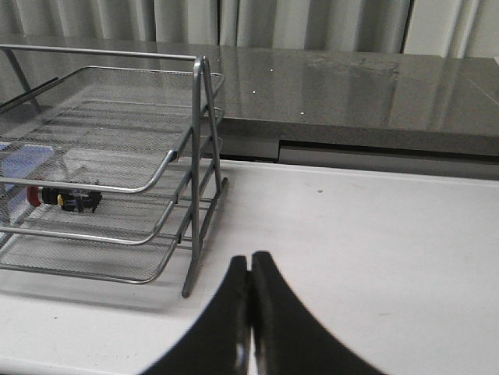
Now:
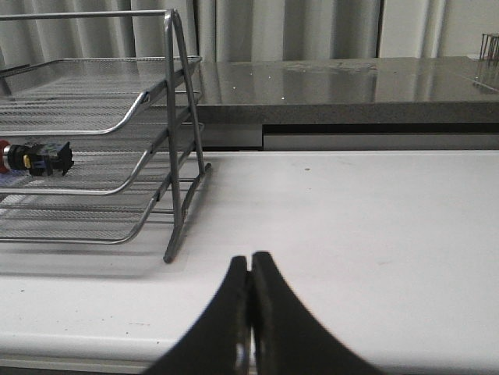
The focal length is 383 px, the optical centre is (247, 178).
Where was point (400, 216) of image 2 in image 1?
[404, 258]
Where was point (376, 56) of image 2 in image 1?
[401, 48]
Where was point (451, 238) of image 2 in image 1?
[450, 289]
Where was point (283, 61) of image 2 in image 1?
[305, 51]
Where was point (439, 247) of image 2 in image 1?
[437, 299]
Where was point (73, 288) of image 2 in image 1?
[101, 319]
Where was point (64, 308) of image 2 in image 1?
[93, 341]
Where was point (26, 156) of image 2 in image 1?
[59, 196]
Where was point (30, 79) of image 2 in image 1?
[58, 93]
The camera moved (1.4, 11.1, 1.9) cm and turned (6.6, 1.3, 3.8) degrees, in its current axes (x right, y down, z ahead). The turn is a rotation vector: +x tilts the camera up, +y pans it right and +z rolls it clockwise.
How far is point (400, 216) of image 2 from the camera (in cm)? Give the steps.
Match in image 1: (404, 258)
Lens distortion: small
Corrected for the turn = (404, 258) rotated by (-6.6, -1.3, -3.8) degrees = (405, 294)
Disparity in y = 294 - 216 = 78 px
Pixels from centre = 294 - 178 = 116 px
Depth = (focal length × move down - pixels from centre × move ahead) / disparity = (383 × 11.1 - 116 × 1.9) / 78 = (4251.3 - 220.4) / 78 = 4030.9 / 78 = 51.7 cm
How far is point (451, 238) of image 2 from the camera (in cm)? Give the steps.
Match in image 1: (450, 289)
Lens distortion: small
Corrected for the turn = (450, 289) rotated by (-6.6, -1.3, -3.8) degrees = (455, 323)
Disparity in y = 323 - 238 = 85 px
Pixels from centre = 323 - 178 = 145 px
Depth = (focal length × move down - pixels from centre × move ahead) / disparity = (383 × 11.1 - 145 × 1.9) / 85 = (4251.3 - 275.5) / 85 = 3975.8 / 85 = 46.8 cm
